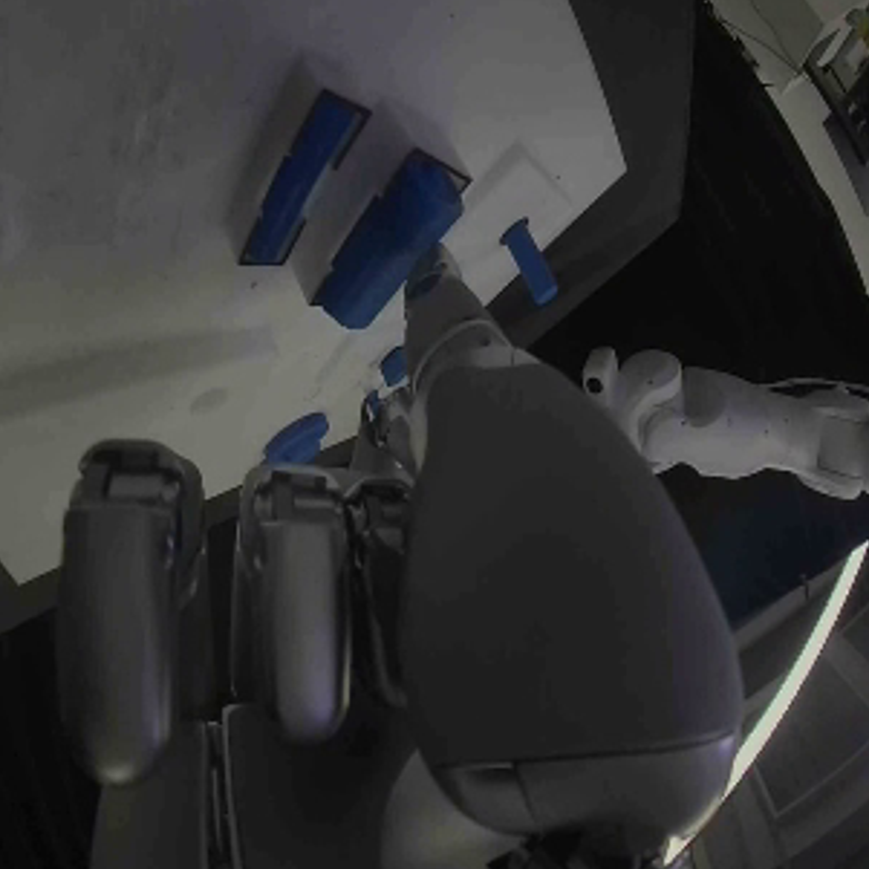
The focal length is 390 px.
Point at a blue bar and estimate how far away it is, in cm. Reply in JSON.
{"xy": [330, 122], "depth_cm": 8.8}
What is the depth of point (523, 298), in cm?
42.7
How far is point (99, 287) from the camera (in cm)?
9.2
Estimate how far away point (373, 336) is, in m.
0.250
